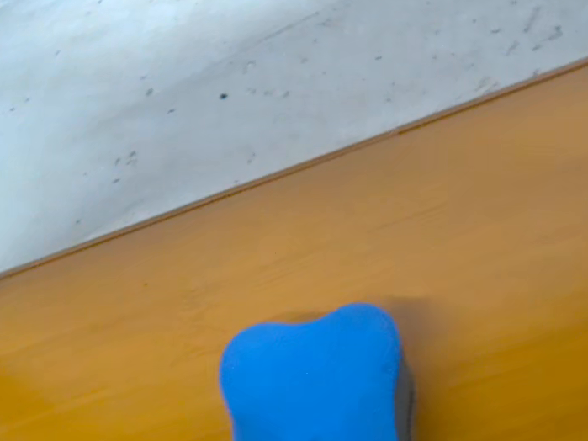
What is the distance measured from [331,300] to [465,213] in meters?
0.04

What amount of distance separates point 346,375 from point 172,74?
16.5cm

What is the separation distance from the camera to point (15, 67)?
279 millimetres

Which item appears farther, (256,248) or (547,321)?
(256,248)

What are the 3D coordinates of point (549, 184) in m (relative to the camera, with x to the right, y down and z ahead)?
(0.065, -0.008, 0.144)

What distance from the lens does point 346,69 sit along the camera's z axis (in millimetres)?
209

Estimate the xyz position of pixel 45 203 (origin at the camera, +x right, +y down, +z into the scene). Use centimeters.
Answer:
(-9.2, -0.5, 21.4)

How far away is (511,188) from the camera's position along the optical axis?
0.483ft

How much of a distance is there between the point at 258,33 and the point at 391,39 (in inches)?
2.18

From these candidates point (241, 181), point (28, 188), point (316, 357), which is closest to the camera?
point (316, 357)

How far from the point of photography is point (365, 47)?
21.3cm

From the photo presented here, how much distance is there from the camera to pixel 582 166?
145 millimetres

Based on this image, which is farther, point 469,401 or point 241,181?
point 241,181

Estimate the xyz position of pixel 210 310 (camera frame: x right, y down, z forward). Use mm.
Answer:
(-22, 23, 151)

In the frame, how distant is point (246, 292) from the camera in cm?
15.1

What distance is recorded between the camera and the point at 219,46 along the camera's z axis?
9.42 inches

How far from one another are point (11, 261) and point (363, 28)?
0.15 meters

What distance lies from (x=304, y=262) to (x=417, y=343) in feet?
0.13

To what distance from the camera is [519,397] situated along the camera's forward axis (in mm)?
114

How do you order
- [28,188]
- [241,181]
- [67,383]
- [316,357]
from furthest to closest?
[28,188], [241,181], [67,383], [316,357]

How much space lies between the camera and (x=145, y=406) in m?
0.14
